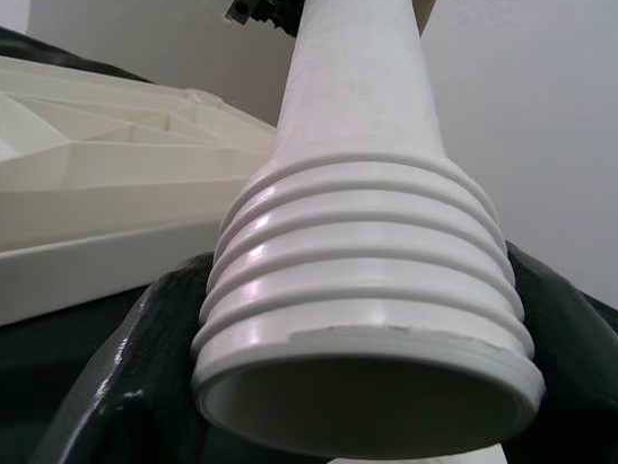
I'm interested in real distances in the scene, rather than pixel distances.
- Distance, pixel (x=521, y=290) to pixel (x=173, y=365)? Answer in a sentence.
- I get 5.3 cm.
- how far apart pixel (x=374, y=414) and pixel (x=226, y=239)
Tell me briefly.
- Just about 3.6 cm.
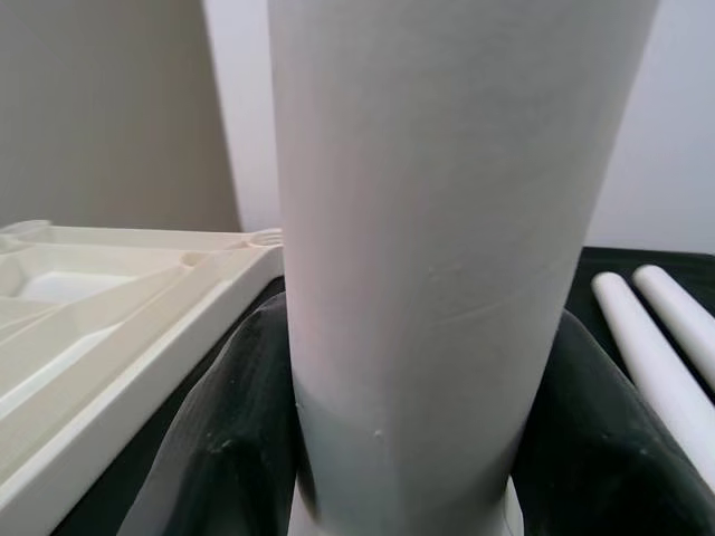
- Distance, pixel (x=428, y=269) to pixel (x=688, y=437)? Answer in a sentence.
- I get 26.7 cm.
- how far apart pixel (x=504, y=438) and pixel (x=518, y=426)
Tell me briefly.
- Just about 0.3 cm.
